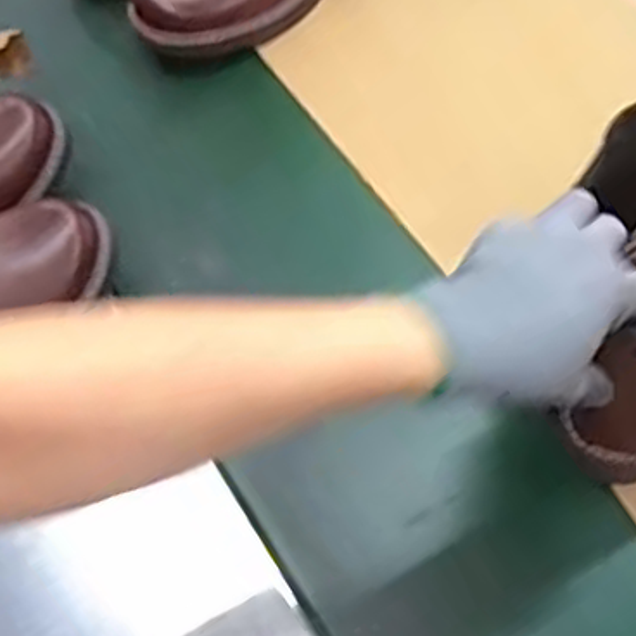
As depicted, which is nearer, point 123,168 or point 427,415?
point 427,415

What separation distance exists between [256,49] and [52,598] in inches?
16.27

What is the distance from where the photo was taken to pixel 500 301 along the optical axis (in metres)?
0.434

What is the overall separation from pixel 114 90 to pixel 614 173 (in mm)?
368

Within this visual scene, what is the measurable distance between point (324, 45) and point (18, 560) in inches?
16.88

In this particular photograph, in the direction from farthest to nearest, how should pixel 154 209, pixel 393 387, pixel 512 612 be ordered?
1. pixel 154 209
2. pixel 512 612
3. pixel 393 387

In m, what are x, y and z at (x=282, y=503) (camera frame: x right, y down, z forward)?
(-0.021, 0.110, 0.595)

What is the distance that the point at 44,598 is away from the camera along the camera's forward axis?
1.897ft

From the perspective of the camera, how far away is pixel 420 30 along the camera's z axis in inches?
30.85

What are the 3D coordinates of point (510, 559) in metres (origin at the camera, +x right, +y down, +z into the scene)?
(0.115, 0.144, 0.583)

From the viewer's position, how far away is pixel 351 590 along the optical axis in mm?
581

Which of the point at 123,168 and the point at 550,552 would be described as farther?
the point at 123,168

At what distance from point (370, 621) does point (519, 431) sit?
147 millimetres

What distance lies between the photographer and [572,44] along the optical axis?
76.0 cm

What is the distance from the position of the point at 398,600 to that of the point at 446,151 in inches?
13.85

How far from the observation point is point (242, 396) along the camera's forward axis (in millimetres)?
383

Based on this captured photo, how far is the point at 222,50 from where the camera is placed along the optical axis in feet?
2.523

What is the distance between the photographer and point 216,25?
764mm

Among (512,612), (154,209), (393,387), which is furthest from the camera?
(154,209)

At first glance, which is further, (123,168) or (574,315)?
(123,168)

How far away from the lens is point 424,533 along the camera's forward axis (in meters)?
0.593

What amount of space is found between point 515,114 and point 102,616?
460 mm

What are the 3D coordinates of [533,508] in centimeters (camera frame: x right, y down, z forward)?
(13.0, 11.5, 59.2)
